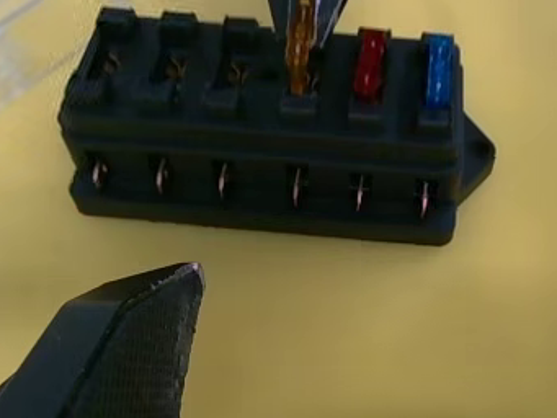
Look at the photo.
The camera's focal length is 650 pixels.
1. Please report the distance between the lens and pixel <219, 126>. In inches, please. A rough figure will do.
6 inches, roughly.
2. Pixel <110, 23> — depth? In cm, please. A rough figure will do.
Roughly 16 centimeters from the viewpoint.
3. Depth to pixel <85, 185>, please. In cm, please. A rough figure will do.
It's 17 centimeters away.
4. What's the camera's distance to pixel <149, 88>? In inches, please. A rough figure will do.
Estimated at 6 inches.
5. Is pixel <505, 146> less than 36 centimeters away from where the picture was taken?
yes
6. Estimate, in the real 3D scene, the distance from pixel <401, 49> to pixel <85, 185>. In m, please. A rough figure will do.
Best guess: 0.08 meters.
